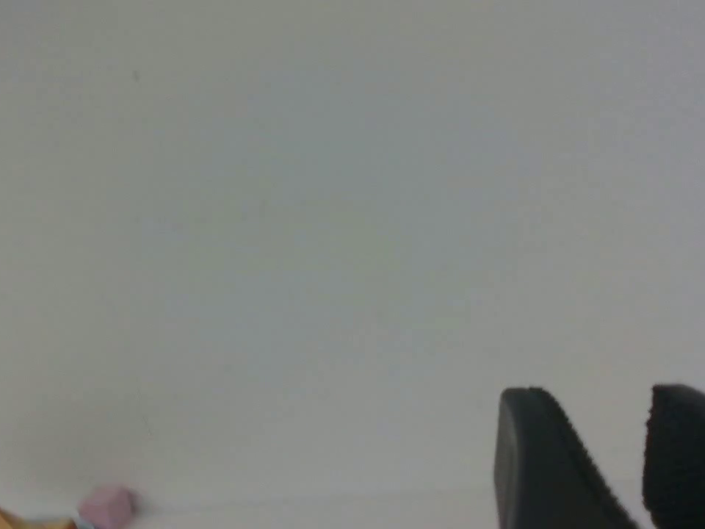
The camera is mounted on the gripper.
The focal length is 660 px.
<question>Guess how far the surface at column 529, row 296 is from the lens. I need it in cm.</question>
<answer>50.2 centimetres.</answer>
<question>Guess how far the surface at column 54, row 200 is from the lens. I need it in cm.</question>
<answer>52.3 centimetres.</answer>
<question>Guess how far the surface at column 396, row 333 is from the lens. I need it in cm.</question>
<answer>52.1 centimetres.</answer>
